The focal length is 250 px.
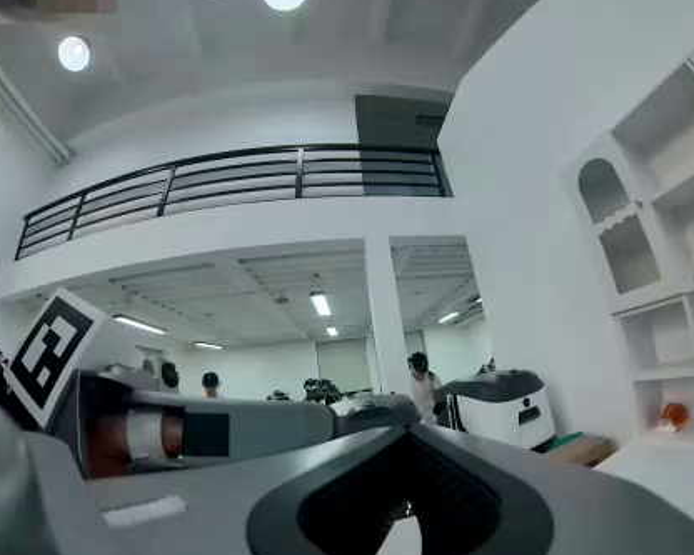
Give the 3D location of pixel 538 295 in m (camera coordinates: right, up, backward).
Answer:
(1.134, -0.087, -1.241)

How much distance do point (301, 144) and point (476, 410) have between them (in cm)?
310.4

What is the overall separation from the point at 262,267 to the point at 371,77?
2793 mm

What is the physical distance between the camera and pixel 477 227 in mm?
1935

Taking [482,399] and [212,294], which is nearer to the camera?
[482,399]

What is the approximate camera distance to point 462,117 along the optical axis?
6.583 ft

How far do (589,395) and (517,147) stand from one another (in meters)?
1.57

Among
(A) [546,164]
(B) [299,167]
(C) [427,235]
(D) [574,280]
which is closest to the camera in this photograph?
(D) [574,280]

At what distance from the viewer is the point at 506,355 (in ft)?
5.15

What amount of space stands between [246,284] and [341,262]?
3.950ft

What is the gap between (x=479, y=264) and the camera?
1937 millimetres

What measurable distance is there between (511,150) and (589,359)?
1.41 meters

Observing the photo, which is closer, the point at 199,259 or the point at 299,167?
the point at 199,259

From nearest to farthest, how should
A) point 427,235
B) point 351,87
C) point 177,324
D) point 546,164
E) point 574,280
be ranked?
point 574,280 → point 546,164 → point 427,235 → point 351,87 → point 177,324

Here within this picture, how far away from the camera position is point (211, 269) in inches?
113.52

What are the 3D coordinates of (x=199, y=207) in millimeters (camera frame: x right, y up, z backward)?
(-1456, 693, -2445)

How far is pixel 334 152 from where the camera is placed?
2.73m

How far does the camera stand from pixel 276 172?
2.58 meters

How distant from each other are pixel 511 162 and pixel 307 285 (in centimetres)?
284.3

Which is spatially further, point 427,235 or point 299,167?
point 299,167

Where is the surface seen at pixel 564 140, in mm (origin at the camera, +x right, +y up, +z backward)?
(1069, 772, -947)

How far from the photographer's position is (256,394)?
5492 millimetres

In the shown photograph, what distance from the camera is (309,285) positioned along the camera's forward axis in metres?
3.62
